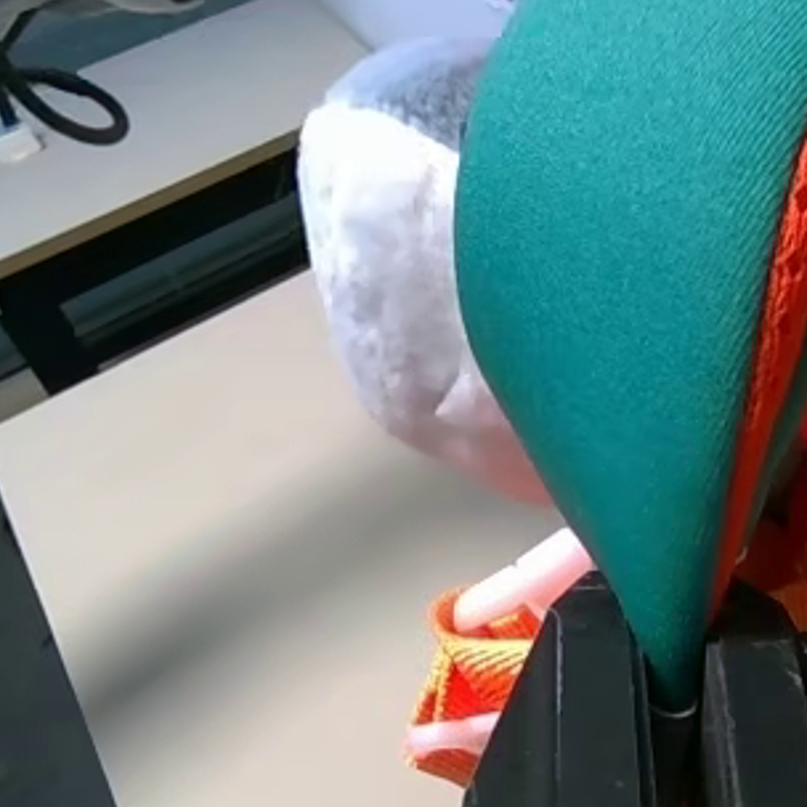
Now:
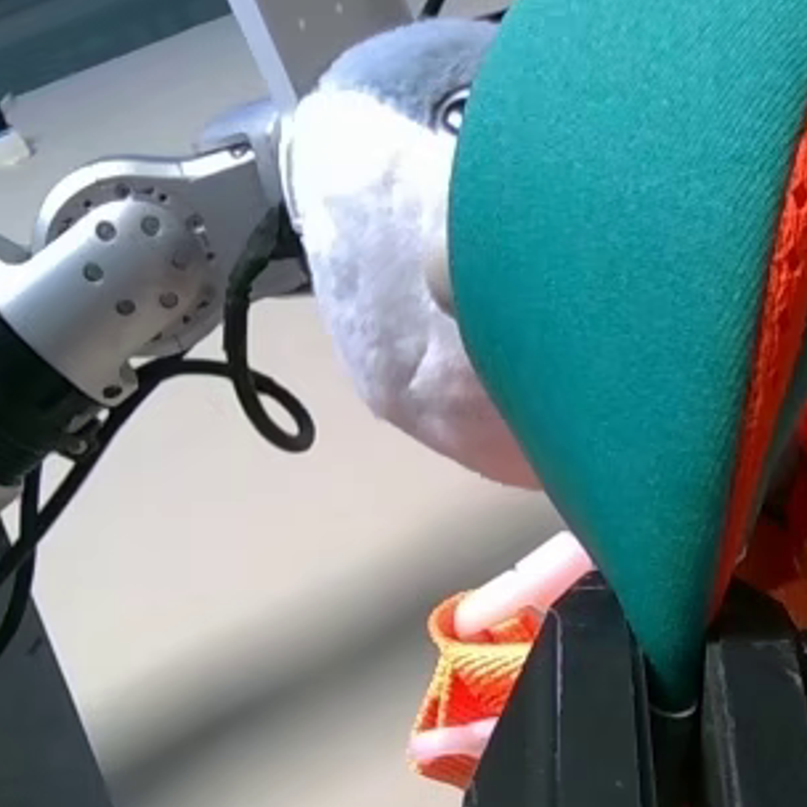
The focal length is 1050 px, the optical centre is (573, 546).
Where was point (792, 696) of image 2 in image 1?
on the gripper
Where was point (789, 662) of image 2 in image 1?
on the gripper
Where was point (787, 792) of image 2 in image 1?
on the gripper
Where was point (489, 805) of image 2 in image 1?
on the gripper
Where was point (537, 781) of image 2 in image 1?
on the gripper
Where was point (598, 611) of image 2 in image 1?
on the gripper
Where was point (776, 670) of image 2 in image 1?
on the gripper
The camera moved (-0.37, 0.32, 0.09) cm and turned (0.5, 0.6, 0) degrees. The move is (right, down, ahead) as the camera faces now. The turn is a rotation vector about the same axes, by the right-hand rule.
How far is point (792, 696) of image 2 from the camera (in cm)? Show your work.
In image 1: it moves with the camera, so can't triangulate
Depth ≈ 9.6 cm
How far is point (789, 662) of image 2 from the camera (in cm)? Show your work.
In image 1: it moves with the camera, so can't triangulate
Depth ≈ 10.0 cm
